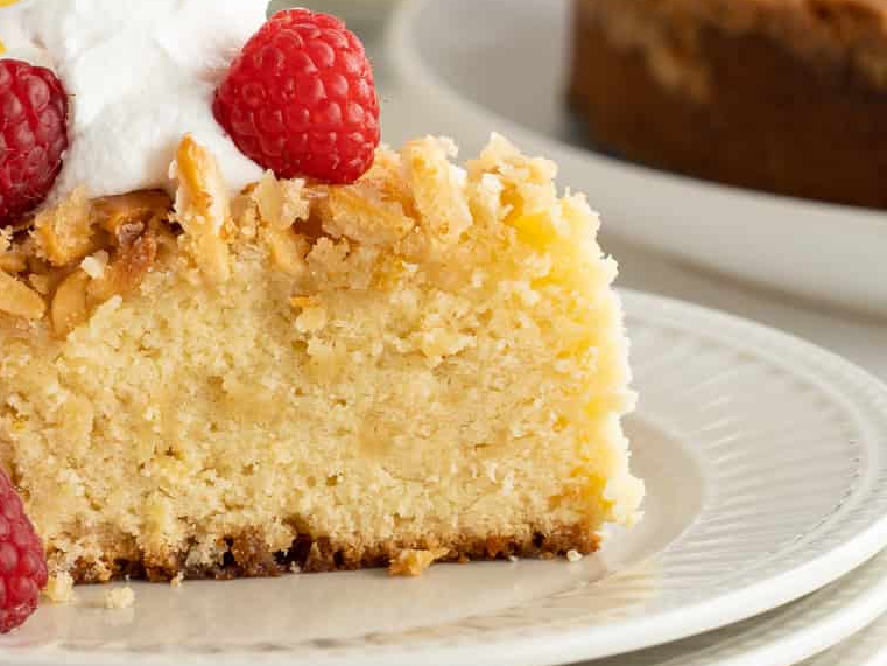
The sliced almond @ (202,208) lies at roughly 18 inches from the camera.
